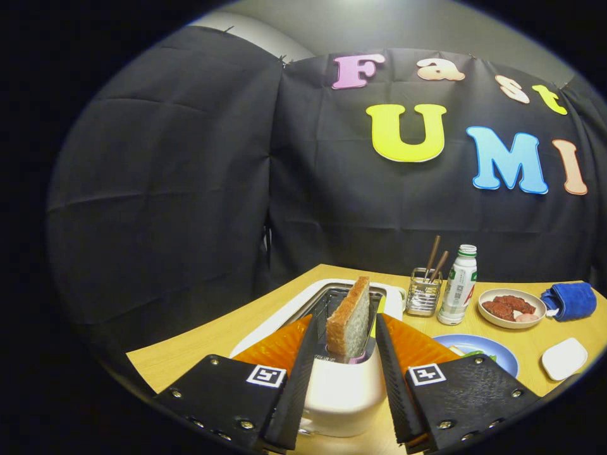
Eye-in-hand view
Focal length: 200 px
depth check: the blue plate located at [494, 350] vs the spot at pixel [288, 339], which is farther the blue plate located at [494, 350]
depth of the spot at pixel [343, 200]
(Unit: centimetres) 73.2 centimetres
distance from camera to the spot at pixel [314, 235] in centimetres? 80.2 centimetres
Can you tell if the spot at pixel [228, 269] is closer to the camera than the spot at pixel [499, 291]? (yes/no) no
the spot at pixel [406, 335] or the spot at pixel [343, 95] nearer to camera the spot at pixel [406, 335]
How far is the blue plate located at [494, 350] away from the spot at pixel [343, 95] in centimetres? 107.3 centimetres
